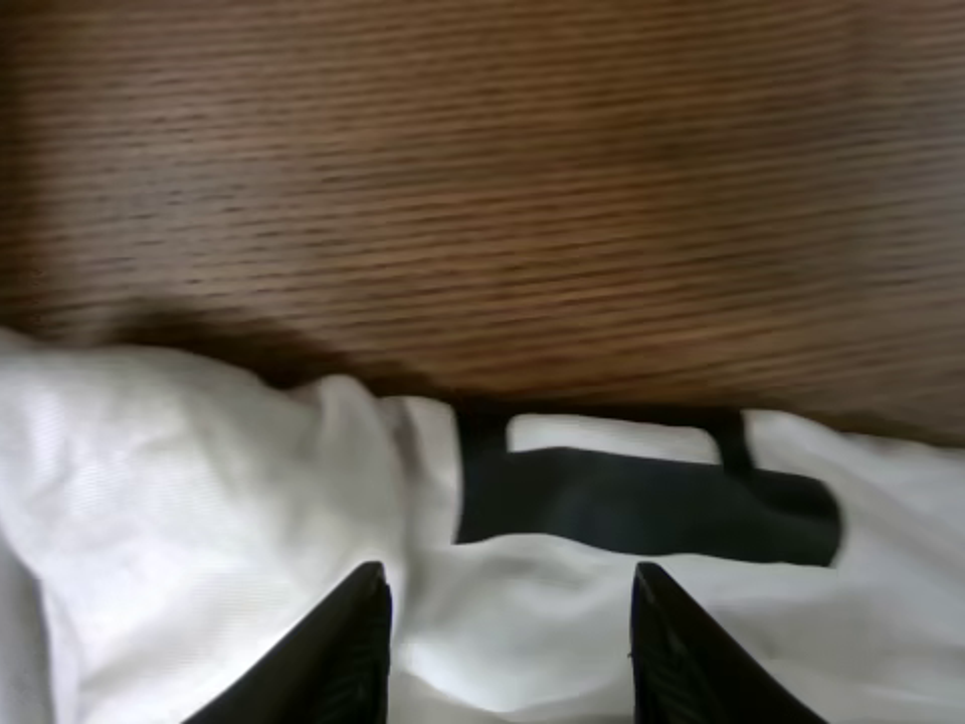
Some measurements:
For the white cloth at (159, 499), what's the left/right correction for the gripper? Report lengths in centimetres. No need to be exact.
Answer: 6cm to the left, approximately.
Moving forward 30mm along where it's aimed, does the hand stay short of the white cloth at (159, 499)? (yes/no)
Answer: No
